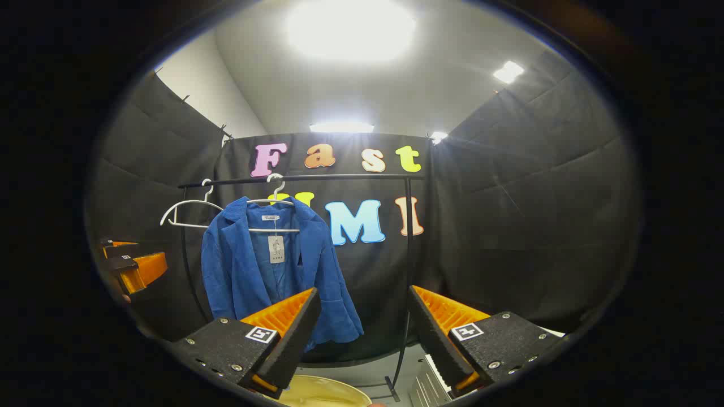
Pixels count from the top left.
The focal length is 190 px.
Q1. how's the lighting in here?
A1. bright overhead lights, with some glare

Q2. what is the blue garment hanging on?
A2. it's on a white hanger hooked over the dark rail.

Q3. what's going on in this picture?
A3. a gripper with two orange-lined jaws faces a clothing rack holding a blue jacket, with colorful letters on a black backdrop behind it.

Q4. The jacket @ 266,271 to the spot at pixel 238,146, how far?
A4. Approximately 127.5 cm.

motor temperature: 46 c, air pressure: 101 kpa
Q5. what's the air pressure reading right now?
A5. the air pressure reads 101 kpa.

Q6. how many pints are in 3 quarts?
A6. there are 6 pints in 3 quarts.

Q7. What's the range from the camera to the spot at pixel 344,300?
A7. Approximately 59.6 cm.

